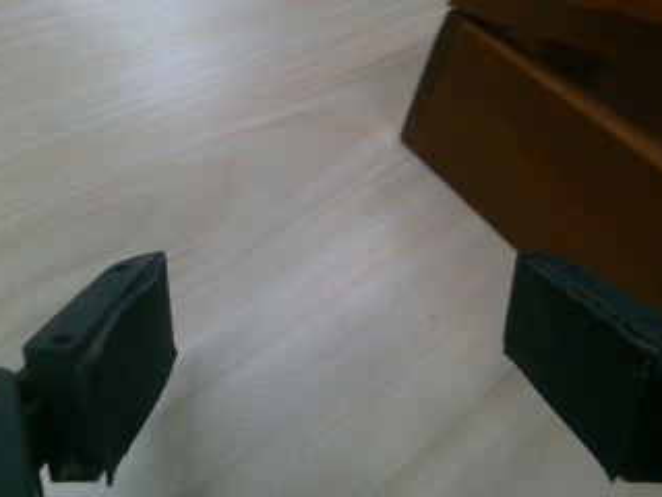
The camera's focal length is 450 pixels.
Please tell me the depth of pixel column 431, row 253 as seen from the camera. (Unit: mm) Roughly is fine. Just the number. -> 147
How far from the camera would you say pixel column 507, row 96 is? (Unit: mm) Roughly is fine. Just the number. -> 129
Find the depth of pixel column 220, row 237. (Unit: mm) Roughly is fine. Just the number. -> 138
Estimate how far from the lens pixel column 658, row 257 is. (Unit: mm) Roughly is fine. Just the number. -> 116
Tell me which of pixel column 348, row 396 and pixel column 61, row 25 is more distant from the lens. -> pixel column 61, row 25
